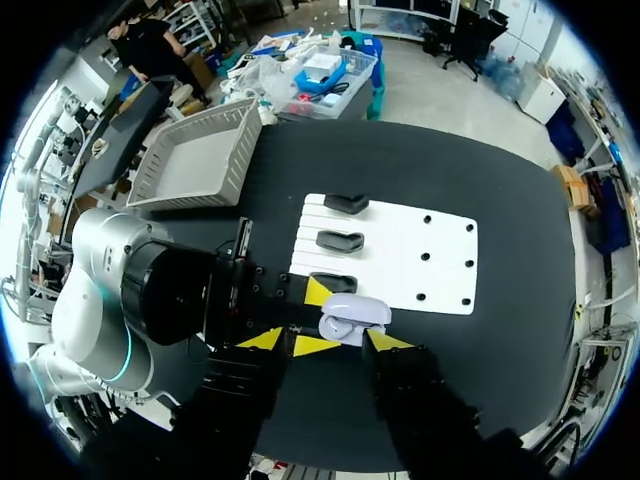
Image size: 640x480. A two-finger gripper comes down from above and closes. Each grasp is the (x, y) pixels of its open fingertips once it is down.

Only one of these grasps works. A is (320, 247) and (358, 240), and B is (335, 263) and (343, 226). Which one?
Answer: B

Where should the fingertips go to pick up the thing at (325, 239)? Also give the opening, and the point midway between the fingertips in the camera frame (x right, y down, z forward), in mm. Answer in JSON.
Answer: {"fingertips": [[338, 261], [342, 228]], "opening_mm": 50, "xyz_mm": [24, -9, 311]}

